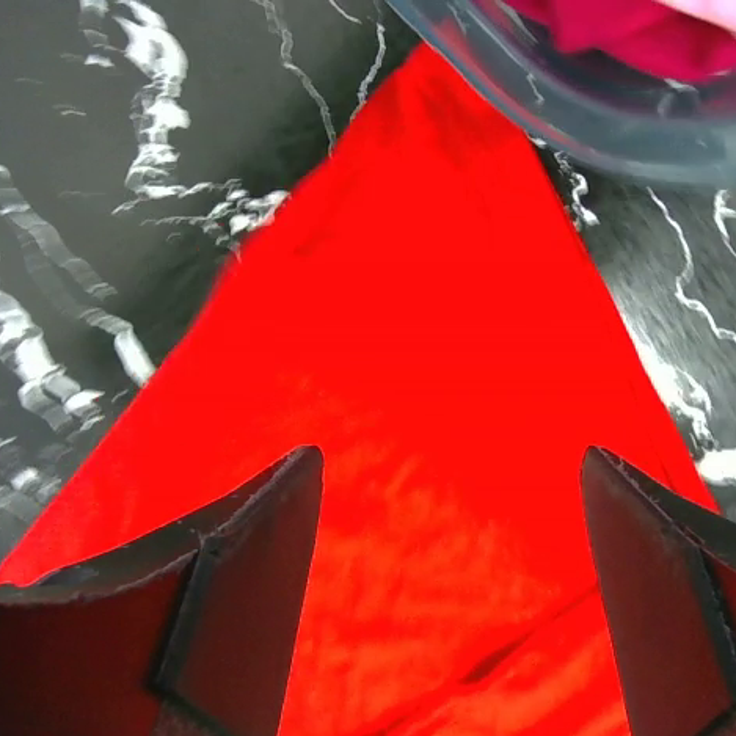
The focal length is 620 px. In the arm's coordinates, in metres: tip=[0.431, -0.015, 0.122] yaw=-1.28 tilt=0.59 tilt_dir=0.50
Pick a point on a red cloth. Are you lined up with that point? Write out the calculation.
Red cloth: at (416, 325)
Spot straight below the gripper: (487, 358)
Offset right in the picture ~ -0.028 m
Offset up in the picture ~ 0.014 m
Picture right, in the arm's axes = (cos(yaw), sin(yaw)) = (cos(-1.28), sin(-1.28)) = (0.287, -0.958)
Picture up, in the arm's axes = (-sin(yaw), cos(yaw)) = (0.958, 0.287)
Move = offset right * picture right + offset up * picture up = -0.028 * (0.287, -0.958) + 0.014 * (0.958, 0.287) = (0.005, 0.031) m
Target = tip + move = (0.431, -0.015) + (0.005, 0.031) = (0.436, 0.016) m
Distance to move = sqrt(0.005**2 + 0.031**2) = 0.031 m
Lined up (within 0.02 m)? 0.031 >= 0.02, so no
